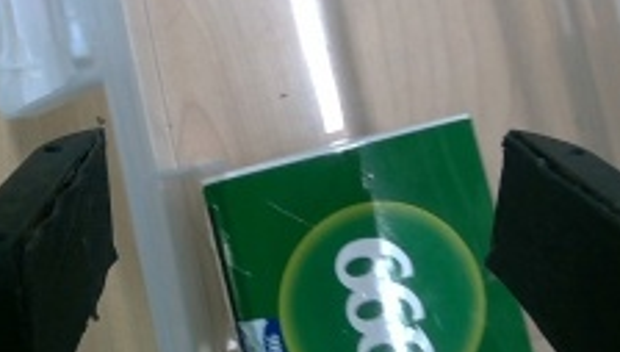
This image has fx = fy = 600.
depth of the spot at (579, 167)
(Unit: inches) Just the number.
3.5

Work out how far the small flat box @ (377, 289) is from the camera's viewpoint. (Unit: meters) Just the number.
0.163

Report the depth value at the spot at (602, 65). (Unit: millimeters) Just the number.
261

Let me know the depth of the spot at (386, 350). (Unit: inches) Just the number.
6.4

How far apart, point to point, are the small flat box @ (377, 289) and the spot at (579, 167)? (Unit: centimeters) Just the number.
8.3

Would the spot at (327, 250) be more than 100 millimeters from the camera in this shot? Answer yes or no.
yes

